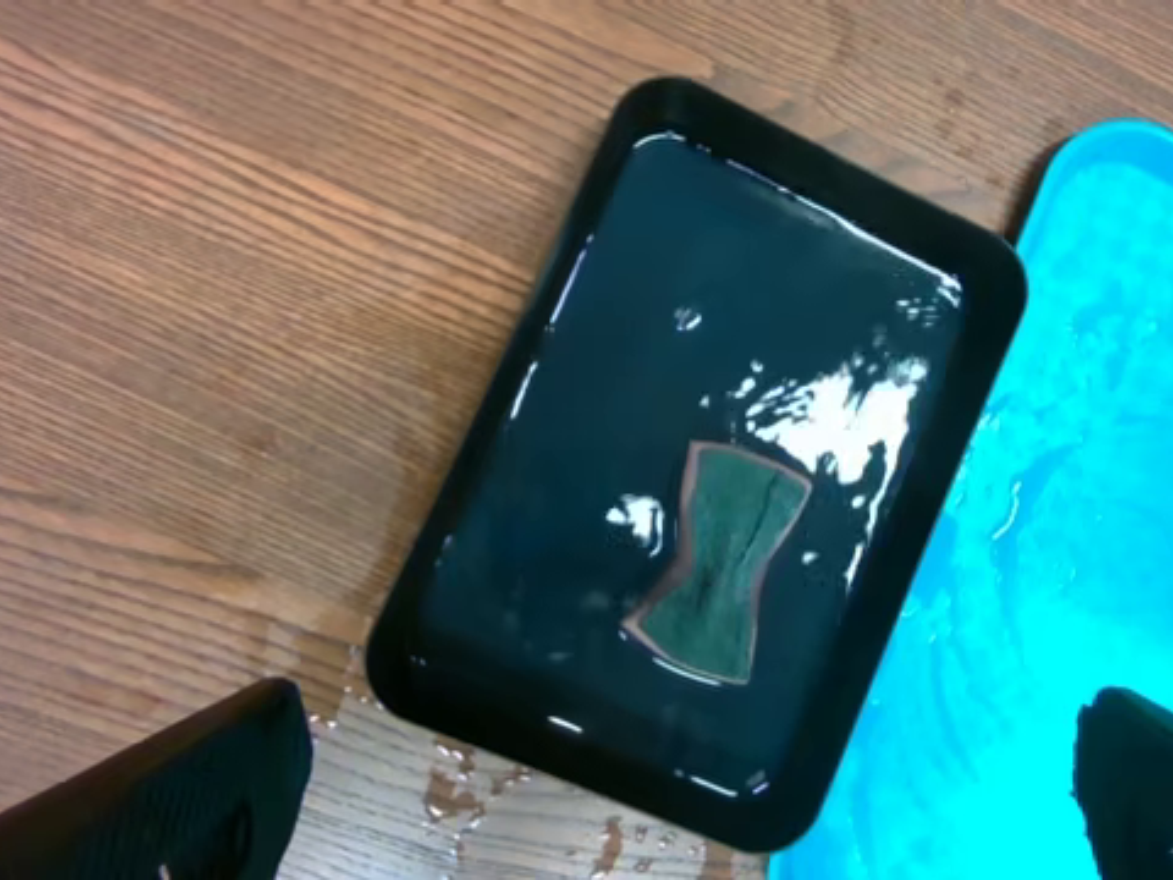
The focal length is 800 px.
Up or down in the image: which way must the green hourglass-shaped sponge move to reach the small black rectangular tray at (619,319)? up
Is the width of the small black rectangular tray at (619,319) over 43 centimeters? no
